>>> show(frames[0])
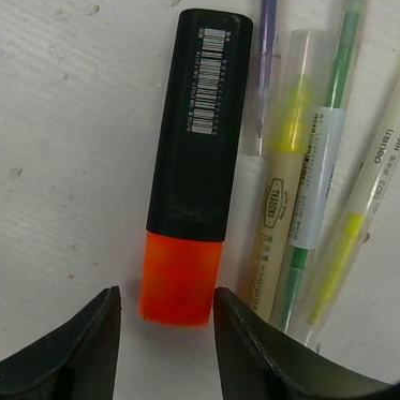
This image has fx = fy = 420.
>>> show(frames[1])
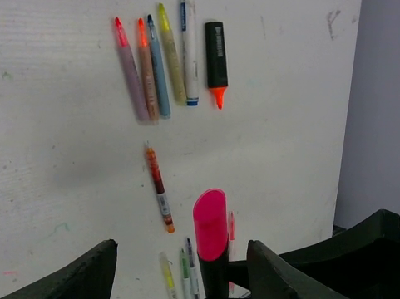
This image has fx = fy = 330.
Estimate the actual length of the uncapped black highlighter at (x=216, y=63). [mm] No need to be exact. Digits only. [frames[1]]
100
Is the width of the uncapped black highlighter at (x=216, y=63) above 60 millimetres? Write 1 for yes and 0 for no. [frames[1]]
0
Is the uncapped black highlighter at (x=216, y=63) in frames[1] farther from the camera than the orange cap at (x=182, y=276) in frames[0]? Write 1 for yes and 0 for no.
1
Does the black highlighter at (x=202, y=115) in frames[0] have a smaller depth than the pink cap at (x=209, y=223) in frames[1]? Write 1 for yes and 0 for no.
1
